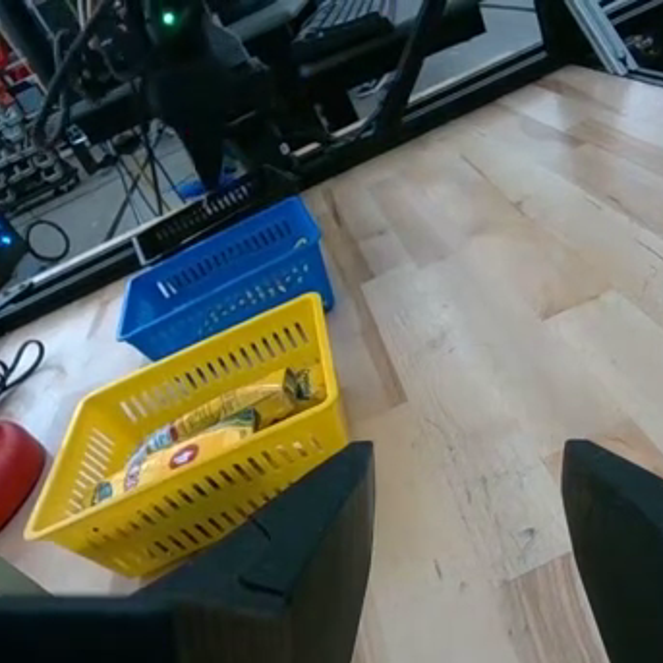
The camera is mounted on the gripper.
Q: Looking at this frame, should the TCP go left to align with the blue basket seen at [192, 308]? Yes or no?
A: Yes
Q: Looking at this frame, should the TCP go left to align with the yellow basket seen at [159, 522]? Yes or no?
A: Yes
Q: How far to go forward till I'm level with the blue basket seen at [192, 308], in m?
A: 0.302 meters
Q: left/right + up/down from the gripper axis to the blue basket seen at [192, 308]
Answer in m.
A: Left: 0.159 meters and down: 0.057 meters
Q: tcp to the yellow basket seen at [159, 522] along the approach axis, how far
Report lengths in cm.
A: 14.6 centimeters
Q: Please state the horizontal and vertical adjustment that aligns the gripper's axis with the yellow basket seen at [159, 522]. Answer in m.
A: Left: 0.128 meters and down: 0.115 meters
